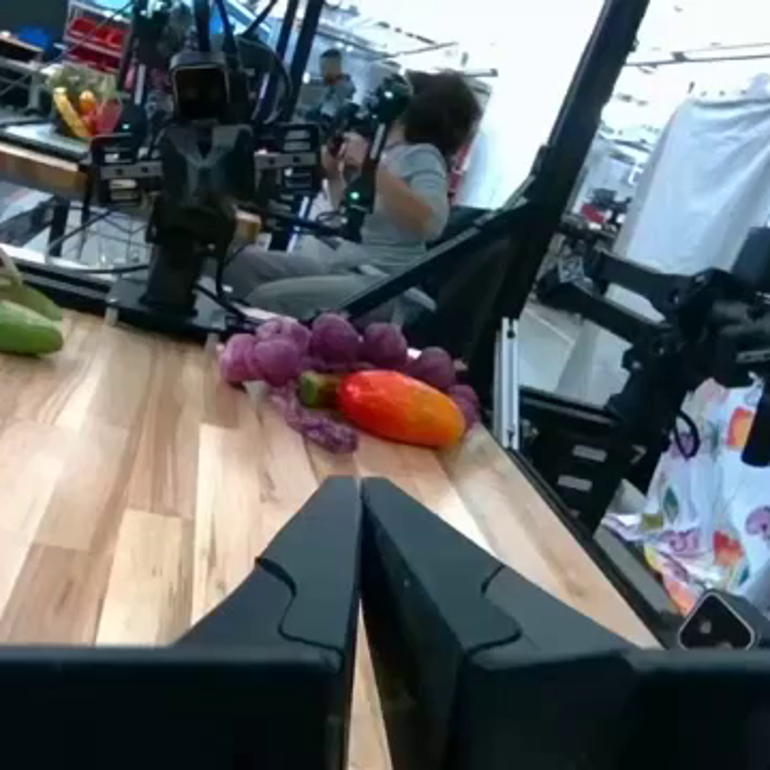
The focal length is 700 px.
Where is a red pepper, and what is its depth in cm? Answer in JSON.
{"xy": [394, 405], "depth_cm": 61.5}
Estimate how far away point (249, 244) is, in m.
0.76
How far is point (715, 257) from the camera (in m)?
2.67
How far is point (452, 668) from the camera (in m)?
0.06
